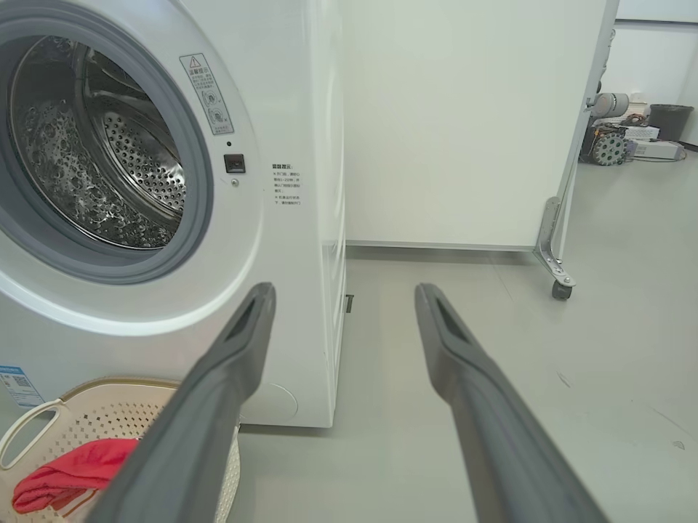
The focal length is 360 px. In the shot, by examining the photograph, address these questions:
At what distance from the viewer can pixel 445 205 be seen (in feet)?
3.29

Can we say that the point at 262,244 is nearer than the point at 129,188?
Yes

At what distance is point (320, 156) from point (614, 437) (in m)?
0.66

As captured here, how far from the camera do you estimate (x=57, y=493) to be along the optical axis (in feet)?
1.16

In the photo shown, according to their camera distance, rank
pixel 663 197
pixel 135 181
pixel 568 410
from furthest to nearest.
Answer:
pixel 663 197 → pixel 135 181 → pixel 568 410

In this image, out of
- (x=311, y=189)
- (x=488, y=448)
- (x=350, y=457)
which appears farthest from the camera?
(x=350, y=457)

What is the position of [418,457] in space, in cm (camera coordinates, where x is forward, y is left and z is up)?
(56.2, -10.7, -30.5)

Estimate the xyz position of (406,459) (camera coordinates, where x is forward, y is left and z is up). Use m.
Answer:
(0.559, -0.087, -0.307)

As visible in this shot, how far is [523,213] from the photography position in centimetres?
99.8

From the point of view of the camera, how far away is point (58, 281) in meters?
0.46

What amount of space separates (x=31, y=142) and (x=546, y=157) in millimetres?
1087

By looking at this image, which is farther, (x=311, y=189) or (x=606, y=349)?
(x=606, y=349)

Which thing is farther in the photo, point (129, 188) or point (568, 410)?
point (129, 188)

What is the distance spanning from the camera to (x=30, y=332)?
19.14 inches

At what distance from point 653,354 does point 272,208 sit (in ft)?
2.81

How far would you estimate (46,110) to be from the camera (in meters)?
0.58

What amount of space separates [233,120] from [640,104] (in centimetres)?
307.7

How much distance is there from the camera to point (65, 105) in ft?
2.03

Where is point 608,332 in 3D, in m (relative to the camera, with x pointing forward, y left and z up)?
(0.833, -0.587, -0.161)

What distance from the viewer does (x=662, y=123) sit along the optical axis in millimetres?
2440

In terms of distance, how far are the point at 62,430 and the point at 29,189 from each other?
0.34 m

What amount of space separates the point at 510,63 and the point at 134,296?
2.907ft

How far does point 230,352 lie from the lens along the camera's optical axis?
0.246 ft
